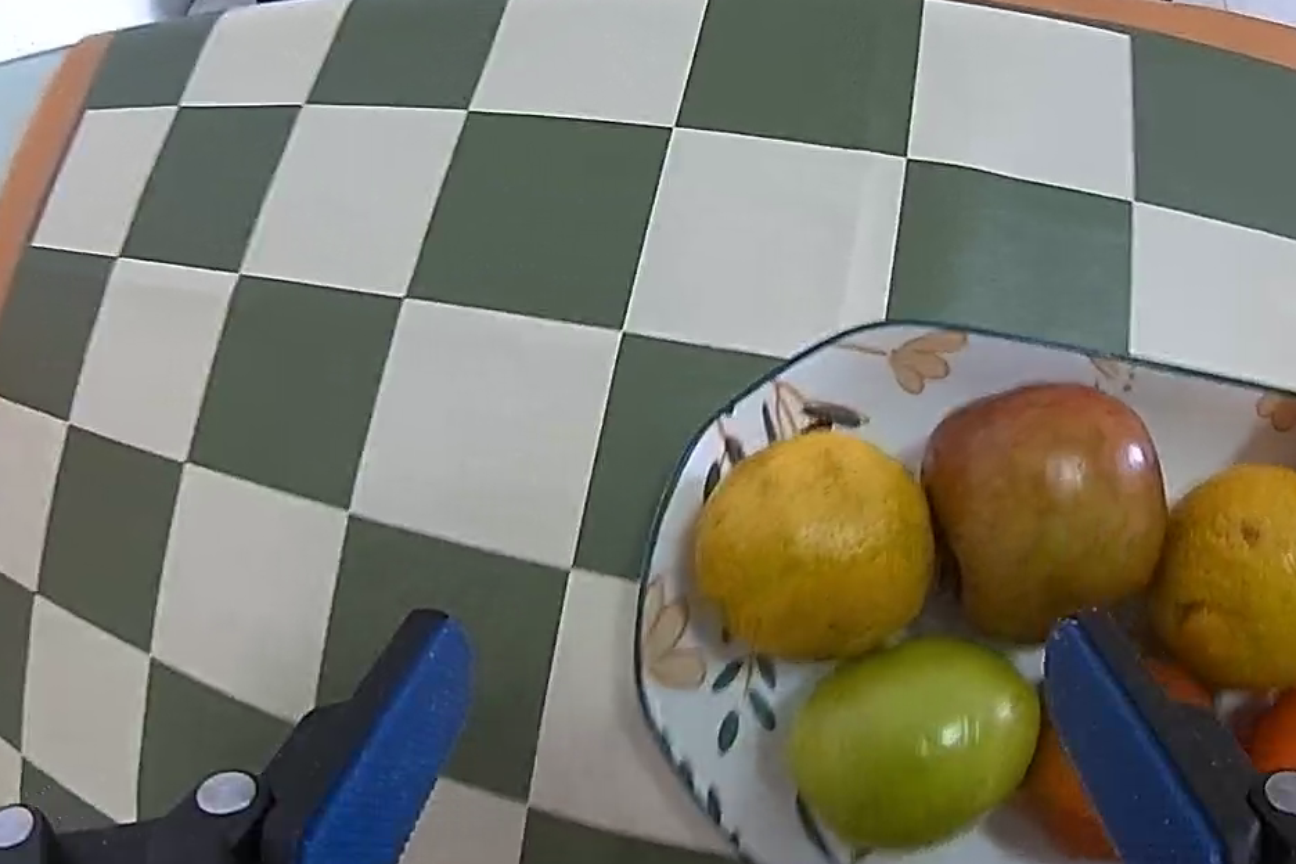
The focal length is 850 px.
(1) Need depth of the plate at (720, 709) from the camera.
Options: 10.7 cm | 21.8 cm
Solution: 21.8 cm
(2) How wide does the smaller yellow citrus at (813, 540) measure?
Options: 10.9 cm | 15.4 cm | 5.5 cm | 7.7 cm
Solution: 5.5 cm
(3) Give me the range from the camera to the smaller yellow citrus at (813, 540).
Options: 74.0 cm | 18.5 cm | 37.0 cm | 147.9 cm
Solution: 18.5 cm
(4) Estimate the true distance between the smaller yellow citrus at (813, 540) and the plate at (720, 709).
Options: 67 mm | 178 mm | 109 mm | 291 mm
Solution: 67 mm
